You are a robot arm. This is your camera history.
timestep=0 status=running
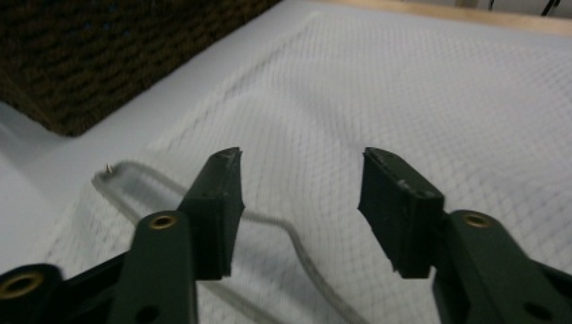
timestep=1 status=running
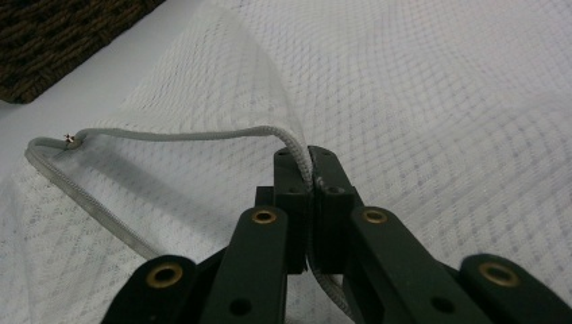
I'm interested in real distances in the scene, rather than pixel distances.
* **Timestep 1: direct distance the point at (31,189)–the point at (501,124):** 25 centimetres
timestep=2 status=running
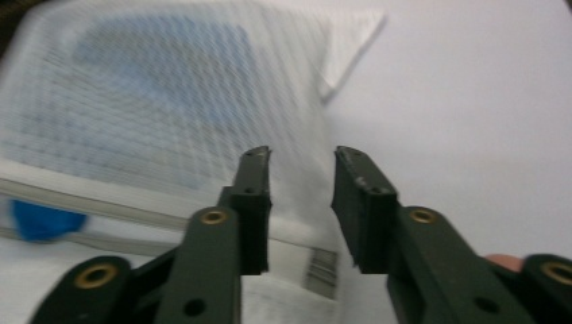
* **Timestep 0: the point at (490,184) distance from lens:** 17 centimetres
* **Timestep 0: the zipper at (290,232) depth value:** 17 centimetres
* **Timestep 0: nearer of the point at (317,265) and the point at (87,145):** The point at (317,265)
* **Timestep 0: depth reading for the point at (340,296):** 14 centimetres
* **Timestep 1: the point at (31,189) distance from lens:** 17 centimetres
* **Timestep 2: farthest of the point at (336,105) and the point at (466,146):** The point at (336,105)
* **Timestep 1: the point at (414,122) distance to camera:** 16 centimetres
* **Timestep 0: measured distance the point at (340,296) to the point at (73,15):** 27 centimetres
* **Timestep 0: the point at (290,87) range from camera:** 26 centimetres
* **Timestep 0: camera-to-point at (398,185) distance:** 8 centimetres
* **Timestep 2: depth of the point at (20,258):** 15 centimetres
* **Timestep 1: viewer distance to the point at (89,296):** 11 centimetres
